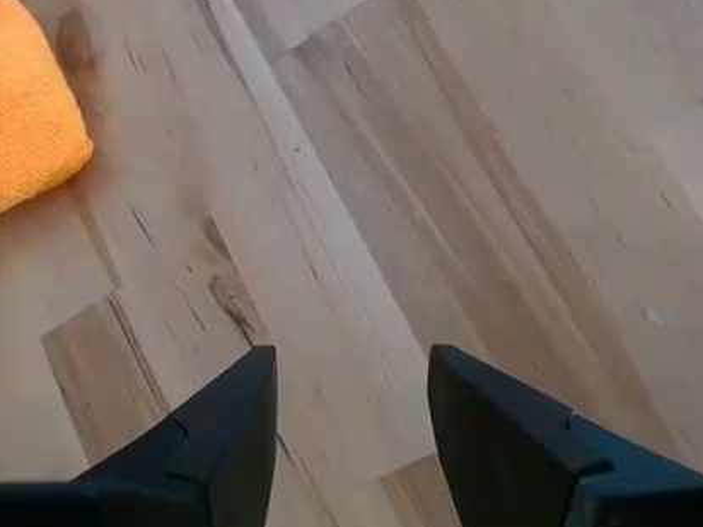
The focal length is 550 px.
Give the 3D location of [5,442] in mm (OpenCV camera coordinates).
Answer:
(-141, 73, 212)

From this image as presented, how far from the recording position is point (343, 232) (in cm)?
19.0

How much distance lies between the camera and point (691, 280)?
0.17m

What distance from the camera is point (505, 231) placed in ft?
0.58

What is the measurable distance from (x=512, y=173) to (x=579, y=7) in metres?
0.06

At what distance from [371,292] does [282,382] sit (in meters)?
0.04

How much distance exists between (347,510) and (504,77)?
0.15 metres

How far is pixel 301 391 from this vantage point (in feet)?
0.62

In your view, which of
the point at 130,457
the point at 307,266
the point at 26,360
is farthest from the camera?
the point at 26,360

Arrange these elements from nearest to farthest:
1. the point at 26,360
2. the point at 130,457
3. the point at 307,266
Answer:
1. the point at 130,457
2. the point at 307,266
3. the point at 26,360

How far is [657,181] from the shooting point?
0.17m

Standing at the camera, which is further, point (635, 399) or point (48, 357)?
point (48, 357)

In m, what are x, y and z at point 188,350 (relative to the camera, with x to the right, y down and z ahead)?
(-0.060, 0.032, 0.198)

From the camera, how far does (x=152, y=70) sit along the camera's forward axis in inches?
8.37

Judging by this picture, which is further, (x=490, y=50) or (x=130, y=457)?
(x=490, y=50)

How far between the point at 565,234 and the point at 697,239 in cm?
3.5

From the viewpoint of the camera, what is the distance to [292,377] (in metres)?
0.19

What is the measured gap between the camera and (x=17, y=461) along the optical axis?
210 mm

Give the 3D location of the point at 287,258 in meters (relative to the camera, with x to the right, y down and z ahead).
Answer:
(-0.023, -0.002, 0.193)

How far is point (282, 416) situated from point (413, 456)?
0.150 feet

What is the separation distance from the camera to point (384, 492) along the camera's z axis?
179mm

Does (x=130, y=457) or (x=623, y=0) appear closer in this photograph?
(x=130, y=457)

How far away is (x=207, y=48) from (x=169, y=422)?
0.17 m
